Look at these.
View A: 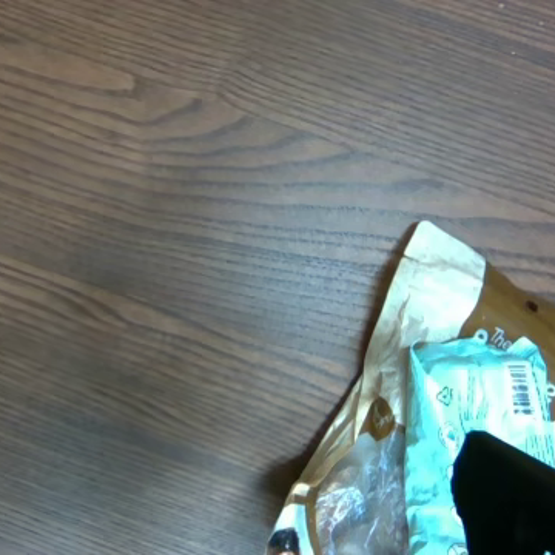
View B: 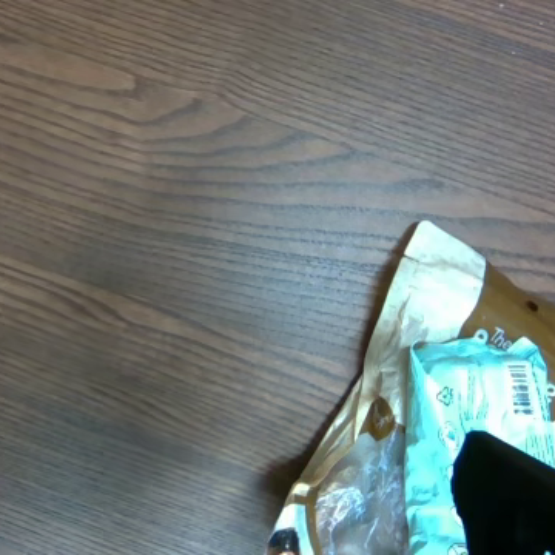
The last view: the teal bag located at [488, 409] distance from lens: 238 mm.
